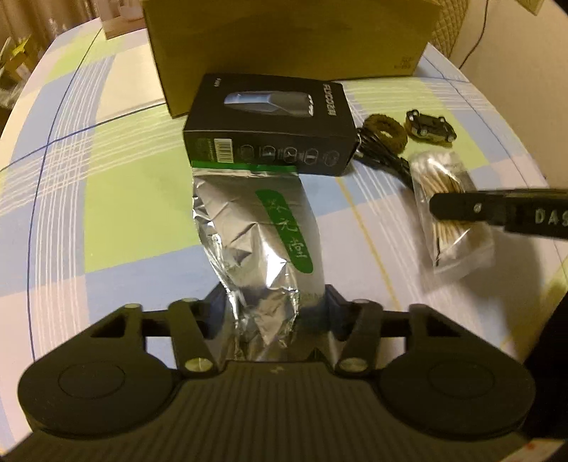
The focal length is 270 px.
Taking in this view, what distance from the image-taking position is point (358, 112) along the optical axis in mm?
257

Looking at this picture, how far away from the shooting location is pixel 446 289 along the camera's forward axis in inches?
7.05

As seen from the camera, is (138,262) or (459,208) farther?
(138,262)

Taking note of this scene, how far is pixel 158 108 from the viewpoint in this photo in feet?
0.784

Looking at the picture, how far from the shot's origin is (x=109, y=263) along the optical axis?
0.169 meters

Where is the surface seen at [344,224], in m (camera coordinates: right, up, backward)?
(0.052, 0.001, -0.197)

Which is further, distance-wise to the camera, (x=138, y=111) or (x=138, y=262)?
(x=138, y=111)

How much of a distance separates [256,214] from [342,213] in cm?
8.5

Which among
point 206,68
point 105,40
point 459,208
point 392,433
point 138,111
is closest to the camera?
point 392,433

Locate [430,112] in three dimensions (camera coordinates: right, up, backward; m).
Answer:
(0.198, 0.145, -0.276)

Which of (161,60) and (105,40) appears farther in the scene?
(105,40)

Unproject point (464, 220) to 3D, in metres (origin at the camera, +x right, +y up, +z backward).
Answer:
(0.122, 0.003, -0.140)

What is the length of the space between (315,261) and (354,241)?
66 mm

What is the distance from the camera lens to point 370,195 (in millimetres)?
211

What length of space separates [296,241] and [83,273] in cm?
16.4

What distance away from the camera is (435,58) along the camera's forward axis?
35.6 cm

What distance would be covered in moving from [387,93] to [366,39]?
79 mm

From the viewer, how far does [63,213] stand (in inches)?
7.16

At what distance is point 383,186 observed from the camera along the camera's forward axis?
216 millimetres

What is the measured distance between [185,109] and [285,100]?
10.6 centimetres

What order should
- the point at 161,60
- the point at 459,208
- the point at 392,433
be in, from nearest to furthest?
1. the point at 392,433
2. the point at 459,208
3. the point at 161,60

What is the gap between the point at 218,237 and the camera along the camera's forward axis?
14.2cm

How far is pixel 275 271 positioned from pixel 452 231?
127 millimetres
